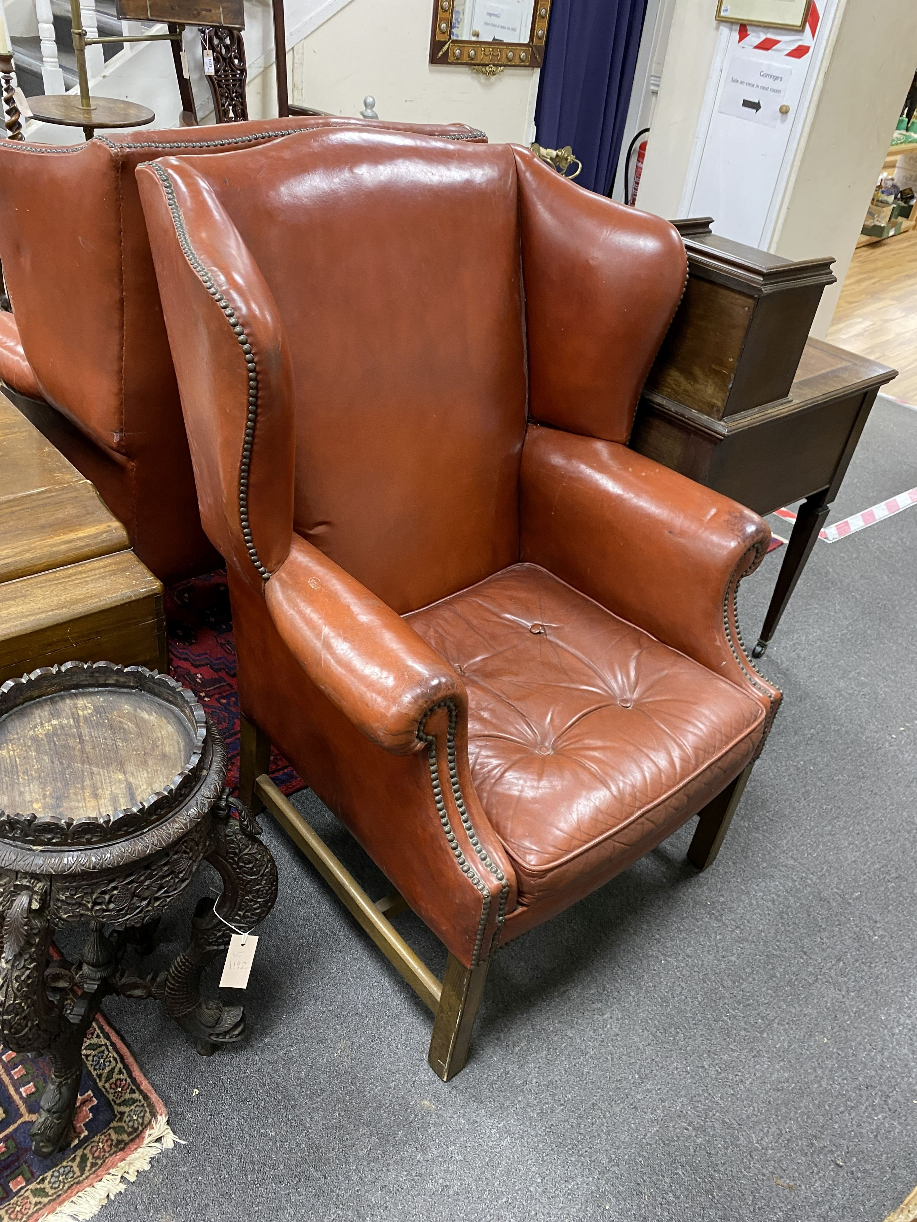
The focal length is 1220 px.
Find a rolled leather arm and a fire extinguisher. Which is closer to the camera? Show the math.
Rolled leather arm: at (643, 545), depth ~ 165.5 cm
Fire extinguisher: at (637, 169), depth ~ 405.8 cm
Comparison: 165.5 < 405.8
Closer: rolled leather arm
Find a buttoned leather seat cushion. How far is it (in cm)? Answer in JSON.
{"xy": [583, 726], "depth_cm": 154.0}
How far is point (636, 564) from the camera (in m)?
1.67
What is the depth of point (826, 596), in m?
2.52
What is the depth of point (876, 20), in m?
3.01
